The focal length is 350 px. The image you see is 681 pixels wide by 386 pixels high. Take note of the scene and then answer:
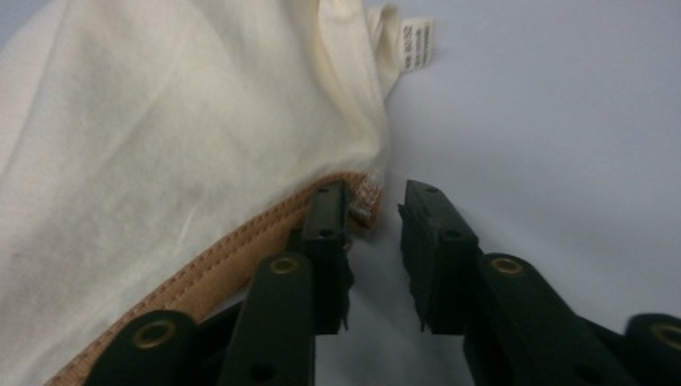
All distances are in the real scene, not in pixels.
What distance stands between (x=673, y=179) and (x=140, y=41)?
0.755 ft

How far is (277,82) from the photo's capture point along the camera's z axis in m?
0.156

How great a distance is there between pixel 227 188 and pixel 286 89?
0.181 feet

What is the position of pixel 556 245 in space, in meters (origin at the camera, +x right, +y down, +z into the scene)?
(0.076, 0.019, 0.123)

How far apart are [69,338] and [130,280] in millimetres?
20

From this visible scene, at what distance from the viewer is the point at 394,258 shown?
4.55 inches

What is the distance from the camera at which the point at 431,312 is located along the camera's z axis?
75 millimetres

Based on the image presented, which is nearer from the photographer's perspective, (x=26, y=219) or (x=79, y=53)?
(x=26, y=219)

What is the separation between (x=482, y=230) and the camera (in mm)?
128

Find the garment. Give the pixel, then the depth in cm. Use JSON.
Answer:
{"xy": [161, 145], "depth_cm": 13.9}

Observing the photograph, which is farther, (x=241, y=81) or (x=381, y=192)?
(x=241, y=81)

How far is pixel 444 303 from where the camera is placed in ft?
0.242

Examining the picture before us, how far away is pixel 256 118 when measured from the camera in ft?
0.479

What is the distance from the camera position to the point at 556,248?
0.122 metres

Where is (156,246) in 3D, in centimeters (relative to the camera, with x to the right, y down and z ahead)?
(-6.1, 1.8, 11.6)

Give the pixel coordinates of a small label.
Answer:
[418,41]

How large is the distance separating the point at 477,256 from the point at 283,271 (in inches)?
1.54

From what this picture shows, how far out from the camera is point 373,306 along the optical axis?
0.396ft

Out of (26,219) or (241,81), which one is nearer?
(26,219)
